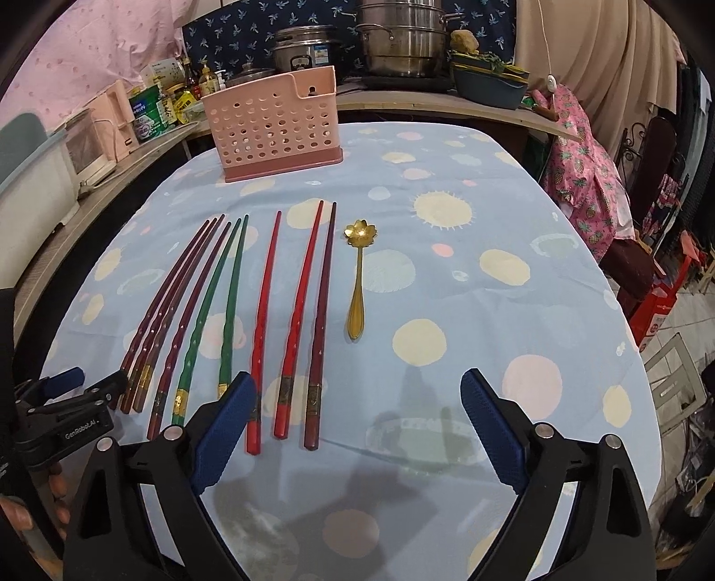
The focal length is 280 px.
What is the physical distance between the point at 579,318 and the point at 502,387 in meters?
0.10

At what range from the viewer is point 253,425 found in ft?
0.47

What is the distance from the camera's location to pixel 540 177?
2.294ft

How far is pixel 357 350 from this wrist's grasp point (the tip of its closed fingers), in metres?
0.05

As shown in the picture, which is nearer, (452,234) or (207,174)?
(452,234)

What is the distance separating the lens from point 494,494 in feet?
0.37

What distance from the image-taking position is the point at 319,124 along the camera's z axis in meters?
0.32

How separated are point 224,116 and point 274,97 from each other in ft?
0.25

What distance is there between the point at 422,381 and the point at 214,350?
148mm

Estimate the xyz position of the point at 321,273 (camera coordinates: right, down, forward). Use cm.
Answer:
(-3.0, -2.2, 22.1)

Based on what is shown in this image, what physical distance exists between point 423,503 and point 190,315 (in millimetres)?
221

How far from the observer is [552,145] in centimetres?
60.8

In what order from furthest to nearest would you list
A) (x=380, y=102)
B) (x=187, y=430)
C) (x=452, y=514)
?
(x=380, y=102), (x=452, y=514), (x=187, y=430)

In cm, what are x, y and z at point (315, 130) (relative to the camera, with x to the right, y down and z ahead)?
(-6.0, -23.0, 32.2)

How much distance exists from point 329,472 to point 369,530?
0.04 metres

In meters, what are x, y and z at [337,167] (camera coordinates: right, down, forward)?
(-0.030, -0.182, 0.348)

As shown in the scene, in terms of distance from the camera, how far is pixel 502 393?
14.9 centimetres

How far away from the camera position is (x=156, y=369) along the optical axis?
0.17m

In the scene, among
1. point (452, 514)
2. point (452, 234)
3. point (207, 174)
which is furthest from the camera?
point (207, 174)

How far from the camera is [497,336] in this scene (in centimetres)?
17.4

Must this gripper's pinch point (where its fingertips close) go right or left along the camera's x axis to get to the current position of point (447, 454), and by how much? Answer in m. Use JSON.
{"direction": "right", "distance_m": 0.048}

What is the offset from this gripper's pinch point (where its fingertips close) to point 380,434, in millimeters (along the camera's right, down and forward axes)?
(10, 39, 14)

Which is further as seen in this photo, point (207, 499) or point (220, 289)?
point (220, 289)

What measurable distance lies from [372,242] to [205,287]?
0.16 meters

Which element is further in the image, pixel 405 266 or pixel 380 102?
pixel 380 102

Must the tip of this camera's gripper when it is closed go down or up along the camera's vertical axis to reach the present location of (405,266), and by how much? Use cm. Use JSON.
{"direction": "up", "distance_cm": 6.4}

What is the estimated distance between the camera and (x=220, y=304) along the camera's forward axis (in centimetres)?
21.1
